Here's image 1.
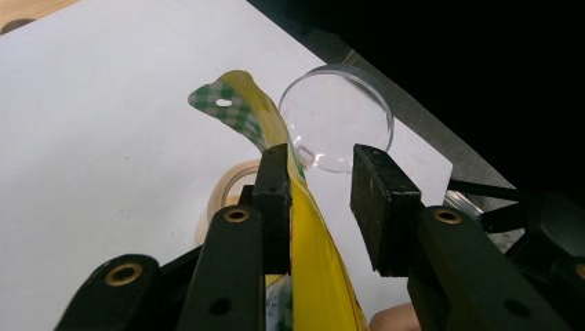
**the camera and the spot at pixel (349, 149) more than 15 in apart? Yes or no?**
No.

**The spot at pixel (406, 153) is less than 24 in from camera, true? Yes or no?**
Yes.

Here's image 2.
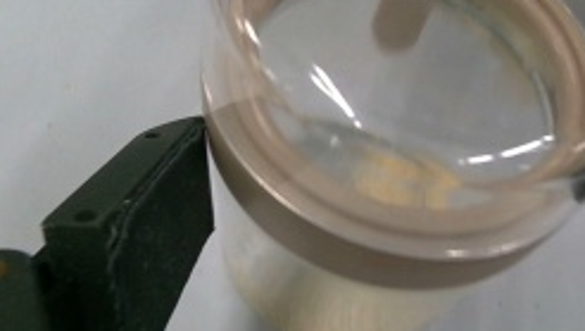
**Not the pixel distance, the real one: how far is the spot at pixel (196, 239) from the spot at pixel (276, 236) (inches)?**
approx 1.0 in

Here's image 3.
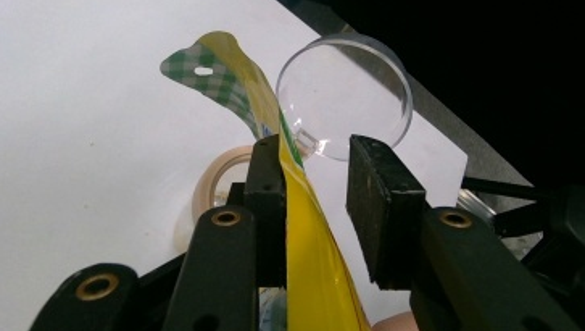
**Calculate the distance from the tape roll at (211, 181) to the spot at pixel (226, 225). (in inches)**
roughly 5.4 in

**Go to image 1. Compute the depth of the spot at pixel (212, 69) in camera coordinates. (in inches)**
I'd say 14.2 in.

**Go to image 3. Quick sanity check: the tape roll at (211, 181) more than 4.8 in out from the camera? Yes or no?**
Yes.

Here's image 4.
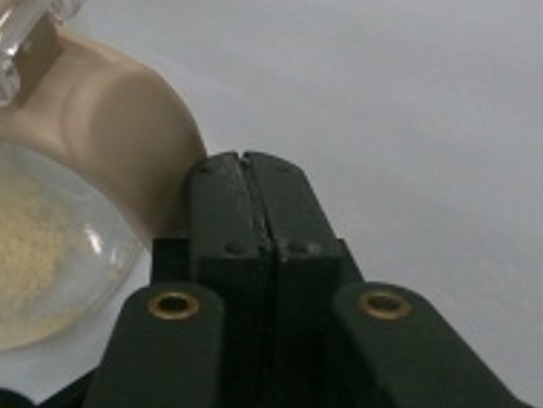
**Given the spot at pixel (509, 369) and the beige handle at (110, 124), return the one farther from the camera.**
The spot at pixel (509, 369).

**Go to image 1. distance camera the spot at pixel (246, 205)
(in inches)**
It's 3.0 in away.

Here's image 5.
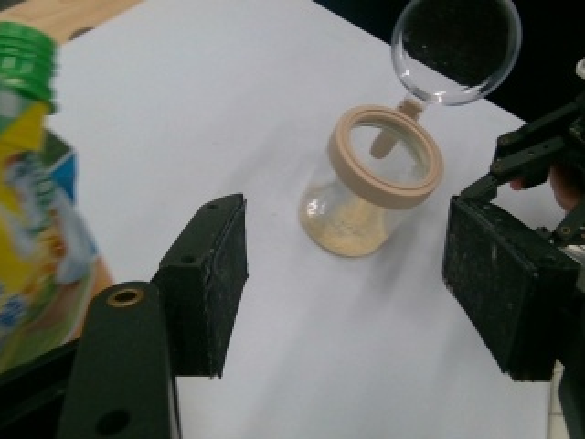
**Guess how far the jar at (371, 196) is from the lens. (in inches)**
Approximately 9.9 in.

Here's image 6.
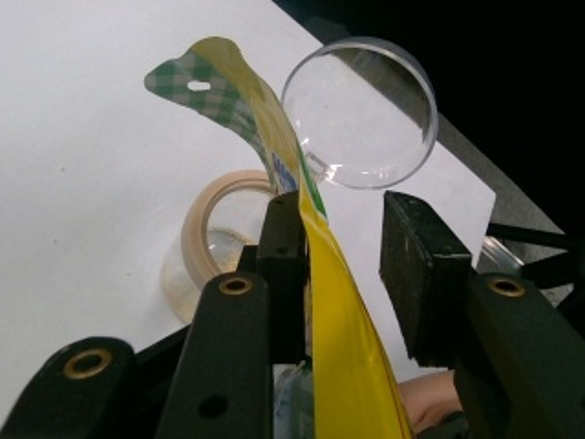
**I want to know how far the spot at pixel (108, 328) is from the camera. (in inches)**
Looks like 9.8 in.

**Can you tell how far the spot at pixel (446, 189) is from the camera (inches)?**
It's about 16.9 in away.

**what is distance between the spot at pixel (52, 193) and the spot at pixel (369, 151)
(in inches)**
Somewhere around 8.1 in.

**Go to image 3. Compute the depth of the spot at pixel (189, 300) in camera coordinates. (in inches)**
It's 2.1 in away.

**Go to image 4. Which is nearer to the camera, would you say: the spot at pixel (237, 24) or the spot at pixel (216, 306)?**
The spot at pixel (216, 306) is closest.

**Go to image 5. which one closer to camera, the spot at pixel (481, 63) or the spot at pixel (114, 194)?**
Pretty sure it's the spot at pixel (481, 63).

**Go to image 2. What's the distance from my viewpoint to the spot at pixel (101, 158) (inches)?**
7.3 in.

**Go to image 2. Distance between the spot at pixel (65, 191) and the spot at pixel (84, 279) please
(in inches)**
Best guess: 4.6 in.

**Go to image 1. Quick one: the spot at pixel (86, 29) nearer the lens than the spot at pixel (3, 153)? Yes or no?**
No.

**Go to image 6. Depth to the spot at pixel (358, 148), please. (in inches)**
About 8.3 in.

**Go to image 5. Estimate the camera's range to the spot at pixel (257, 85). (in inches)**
Somewhere near 15.7 in.

